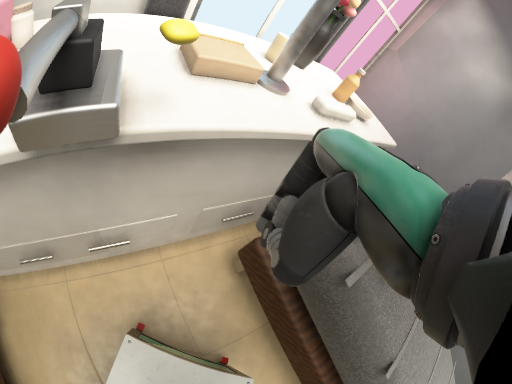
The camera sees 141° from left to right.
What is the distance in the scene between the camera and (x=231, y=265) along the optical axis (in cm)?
104.8

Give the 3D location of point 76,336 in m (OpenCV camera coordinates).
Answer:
(-0.765, 0.616, 0.494)

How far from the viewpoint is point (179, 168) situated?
464 mm

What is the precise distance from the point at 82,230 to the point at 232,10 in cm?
107.2

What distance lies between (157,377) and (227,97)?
0.802 m

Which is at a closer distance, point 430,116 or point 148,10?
point 148,10

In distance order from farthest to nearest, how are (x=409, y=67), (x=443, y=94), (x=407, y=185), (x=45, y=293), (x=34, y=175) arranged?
1. (x=409, y=67)
2. (x=443, y=94)
3. (x=45, y=293)
4. (x=34, y=175)
5. (x=407, y=185)

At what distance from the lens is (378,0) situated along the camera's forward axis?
76.6 cm

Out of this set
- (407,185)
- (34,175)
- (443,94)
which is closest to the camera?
(407,185)

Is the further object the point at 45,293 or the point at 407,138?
the point at 407,138

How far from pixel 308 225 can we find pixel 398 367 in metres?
0.897

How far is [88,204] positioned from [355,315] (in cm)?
84.1

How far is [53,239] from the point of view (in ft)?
1.378

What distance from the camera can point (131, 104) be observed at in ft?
0.908

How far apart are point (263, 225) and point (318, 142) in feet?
0.339

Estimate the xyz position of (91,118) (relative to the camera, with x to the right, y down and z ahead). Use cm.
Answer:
(-19.6, -8.7, 18.3)

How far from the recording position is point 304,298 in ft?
2.270

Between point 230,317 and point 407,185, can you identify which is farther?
point 230,317

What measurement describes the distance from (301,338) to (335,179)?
2.754 ft

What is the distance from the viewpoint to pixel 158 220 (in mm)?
653

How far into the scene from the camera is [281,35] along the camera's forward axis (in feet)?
1.924

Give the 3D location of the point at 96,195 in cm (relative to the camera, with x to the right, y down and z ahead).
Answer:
(-37.3, 0.8, 38.9)

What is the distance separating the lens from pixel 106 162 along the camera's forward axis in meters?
0.328
